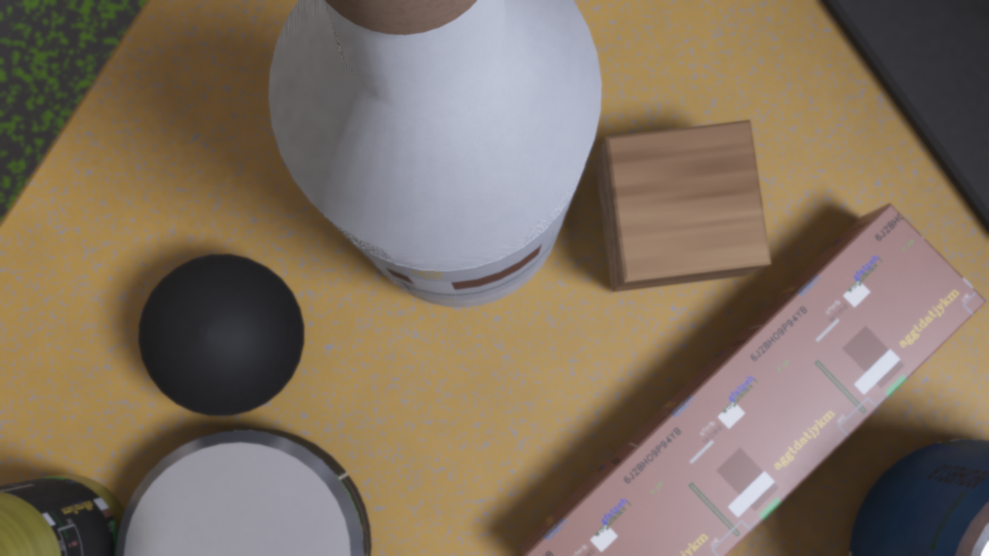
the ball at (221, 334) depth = 0.412 meters
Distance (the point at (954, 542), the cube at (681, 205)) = 0.136 meters
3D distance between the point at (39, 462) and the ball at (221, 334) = 0.107 meters
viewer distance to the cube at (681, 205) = 0.422 meters
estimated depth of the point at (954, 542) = 0.369 meters
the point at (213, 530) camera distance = 0.427 meters
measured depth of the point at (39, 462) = 0.464 meters
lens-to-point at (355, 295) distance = 0.469 meters
